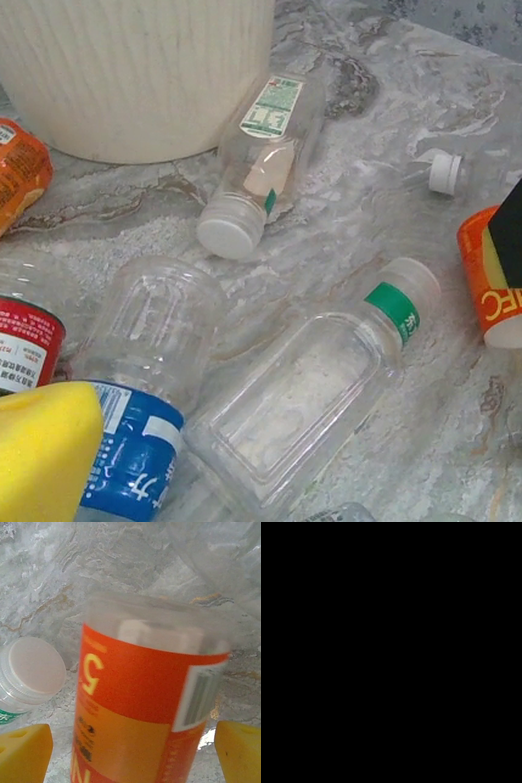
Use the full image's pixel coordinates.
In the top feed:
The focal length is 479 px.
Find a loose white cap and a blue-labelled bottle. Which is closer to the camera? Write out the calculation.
Loose white cap: at (444, 170), depth ~ 36.9 cm
Blue-labelled bottle: at (136, 437), depth ~ 19.6 cm
Compare the depths: 19.6 < 36.9
Closer to the camera: blue-labelled bottle
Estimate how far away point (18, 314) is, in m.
0.226
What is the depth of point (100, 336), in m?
0.224
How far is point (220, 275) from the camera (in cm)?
32.1
